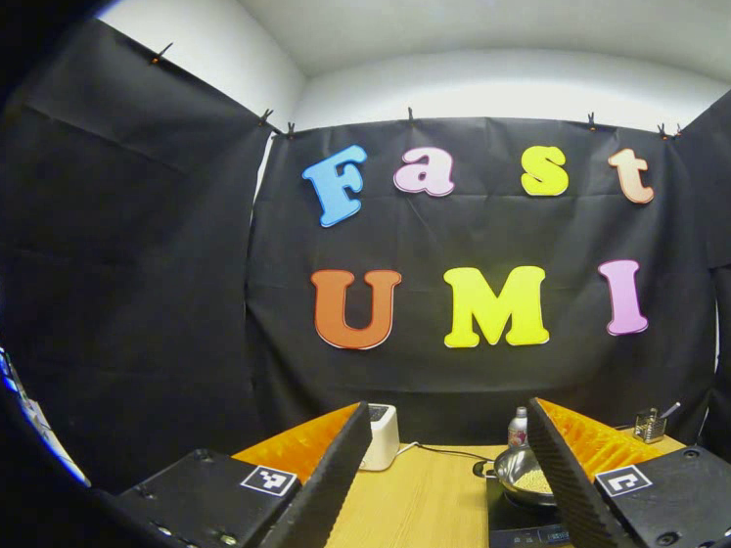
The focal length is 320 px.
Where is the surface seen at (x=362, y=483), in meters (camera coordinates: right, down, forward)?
(-0.055, 0.574, 0.609)

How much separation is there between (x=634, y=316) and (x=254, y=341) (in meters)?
1.43

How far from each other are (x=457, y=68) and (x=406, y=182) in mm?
1481

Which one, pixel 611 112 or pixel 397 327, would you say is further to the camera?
pixel 611 112

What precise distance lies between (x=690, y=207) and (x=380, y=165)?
141.4cm

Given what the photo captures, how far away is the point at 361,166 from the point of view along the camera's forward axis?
52.16 inches

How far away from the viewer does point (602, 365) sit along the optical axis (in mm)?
774

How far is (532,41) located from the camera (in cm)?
166.2

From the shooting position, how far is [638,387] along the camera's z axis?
682 mm

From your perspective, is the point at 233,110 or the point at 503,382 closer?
the point at 503,382

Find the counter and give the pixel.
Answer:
[422,530]

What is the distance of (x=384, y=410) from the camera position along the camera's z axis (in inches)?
32.51

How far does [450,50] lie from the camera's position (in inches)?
76.51

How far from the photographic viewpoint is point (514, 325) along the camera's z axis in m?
0.95

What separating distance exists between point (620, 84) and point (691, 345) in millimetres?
2204

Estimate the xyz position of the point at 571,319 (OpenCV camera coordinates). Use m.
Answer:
(0.682, 0.182, 0.874)

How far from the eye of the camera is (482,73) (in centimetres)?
169.7
